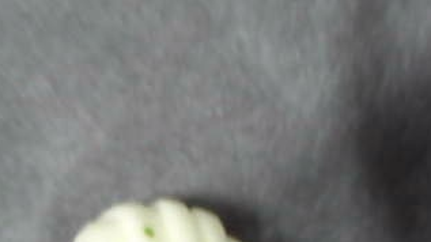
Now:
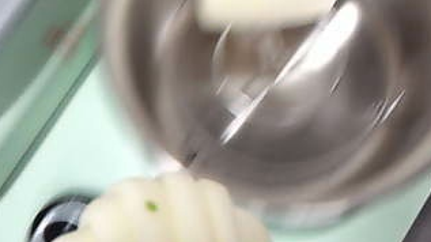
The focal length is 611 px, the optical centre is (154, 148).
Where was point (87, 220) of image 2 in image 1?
moved
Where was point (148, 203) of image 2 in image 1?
moved
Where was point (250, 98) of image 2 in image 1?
out of view
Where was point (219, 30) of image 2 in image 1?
out of view
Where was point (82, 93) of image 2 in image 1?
out of view
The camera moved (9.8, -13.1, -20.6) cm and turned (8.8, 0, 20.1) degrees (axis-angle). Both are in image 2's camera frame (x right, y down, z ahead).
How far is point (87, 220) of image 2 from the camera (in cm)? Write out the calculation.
Same point in image 1: it moved, so can't triangulate
Estimated depth ≈ 12.6 cm
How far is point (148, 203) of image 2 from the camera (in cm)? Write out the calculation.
Same point in image 1: it moved, so can't triangulate
Estimated depth ≈ 12.5 cm
